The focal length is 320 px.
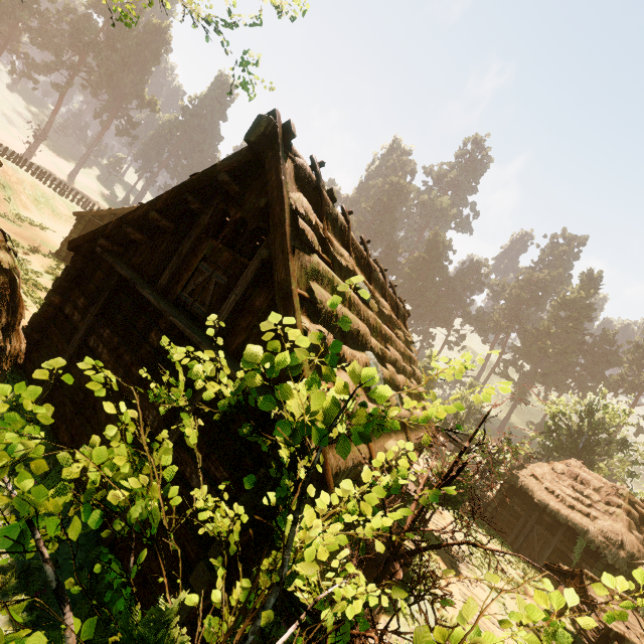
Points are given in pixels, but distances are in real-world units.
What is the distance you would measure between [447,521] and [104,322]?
59.0 feet

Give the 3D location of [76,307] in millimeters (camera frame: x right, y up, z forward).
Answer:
(-5978, 356, 7855)

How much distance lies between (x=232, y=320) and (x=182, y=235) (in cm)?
283

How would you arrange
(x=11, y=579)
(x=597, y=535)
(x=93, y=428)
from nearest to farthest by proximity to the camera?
1. (x=11, y=579)
2. (x=93, y=428)
3. (x=597, y=535)

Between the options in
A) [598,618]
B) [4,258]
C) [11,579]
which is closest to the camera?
[11,579]

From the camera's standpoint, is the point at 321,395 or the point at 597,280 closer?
the point at 321,395

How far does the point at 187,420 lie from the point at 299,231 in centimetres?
423

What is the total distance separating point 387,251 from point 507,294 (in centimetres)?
2550

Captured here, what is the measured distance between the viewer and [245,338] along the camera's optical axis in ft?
19.2

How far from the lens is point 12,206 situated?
27.3 m

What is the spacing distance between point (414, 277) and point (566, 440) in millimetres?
34627

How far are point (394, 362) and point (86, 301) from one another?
863 centimetres

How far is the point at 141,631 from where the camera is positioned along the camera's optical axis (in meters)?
1.68

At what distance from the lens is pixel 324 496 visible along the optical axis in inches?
88.2

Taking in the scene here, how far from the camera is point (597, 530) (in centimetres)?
1606

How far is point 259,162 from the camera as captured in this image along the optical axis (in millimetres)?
6820

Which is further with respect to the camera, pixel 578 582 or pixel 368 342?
pixel 578 582

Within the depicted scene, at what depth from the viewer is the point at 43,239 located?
24.5 metres

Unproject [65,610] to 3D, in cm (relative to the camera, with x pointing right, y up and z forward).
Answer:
(-135, -152, 169)

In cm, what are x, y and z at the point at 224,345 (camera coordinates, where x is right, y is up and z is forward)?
(-181, -44, 601)

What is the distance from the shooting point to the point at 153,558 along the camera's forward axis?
5012 mm

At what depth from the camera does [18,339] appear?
6.10 metres
